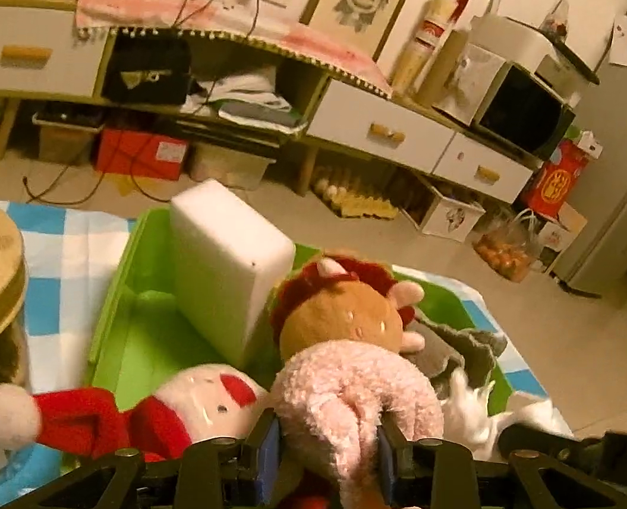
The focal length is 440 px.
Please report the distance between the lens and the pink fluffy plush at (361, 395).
13.2 centimetres
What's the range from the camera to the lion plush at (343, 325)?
19.7 centimetres
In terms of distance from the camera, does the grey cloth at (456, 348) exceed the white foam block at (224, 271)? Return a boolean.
True
